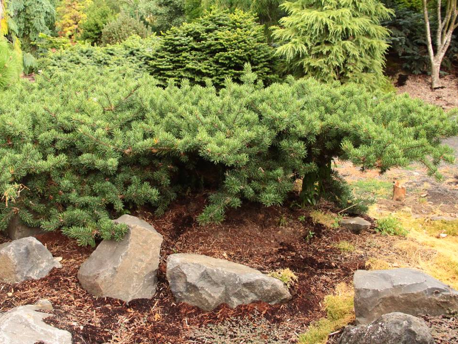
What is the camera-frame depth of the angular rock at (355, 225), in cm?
393.8
